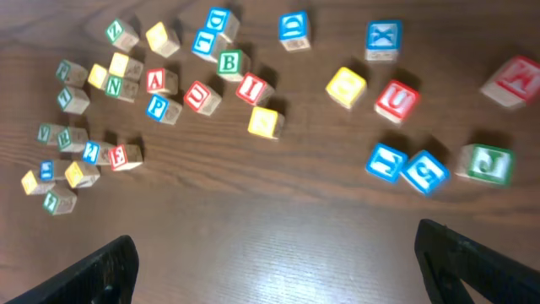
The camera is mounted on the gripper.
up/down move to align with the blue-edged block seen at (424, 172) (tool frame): 5.3 cm down
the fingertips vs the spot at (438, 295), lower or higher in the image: higher
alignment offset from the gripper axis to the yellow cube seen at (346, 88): 8.1 cm right and 1.2 cm up
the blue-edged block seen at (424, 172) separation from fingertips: 21.7 cm
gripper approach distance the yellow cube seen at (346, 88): 21.4 cm
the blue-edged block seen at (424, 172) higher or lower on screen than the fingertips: higher
